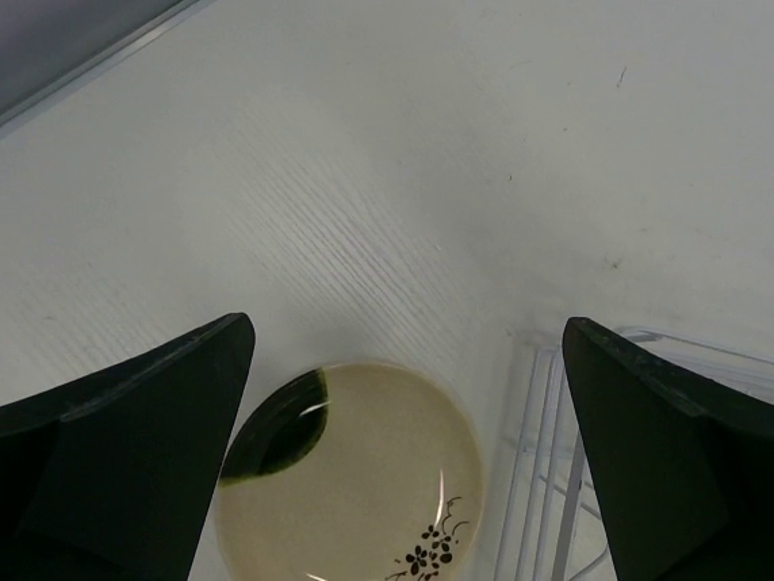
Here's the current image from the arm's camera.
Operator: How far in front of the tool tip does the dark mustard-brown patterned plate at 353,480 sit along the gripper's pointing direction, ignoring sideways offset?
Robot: approximately 0.6 inches
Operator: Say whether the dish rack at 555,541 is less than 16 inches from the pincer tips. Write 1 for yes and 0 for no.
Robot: 1
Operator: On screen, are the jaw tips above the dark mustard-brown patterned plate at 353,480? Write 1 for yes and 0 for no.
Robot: 1
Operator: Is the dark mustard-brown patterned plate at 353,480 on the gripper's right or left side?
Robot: left
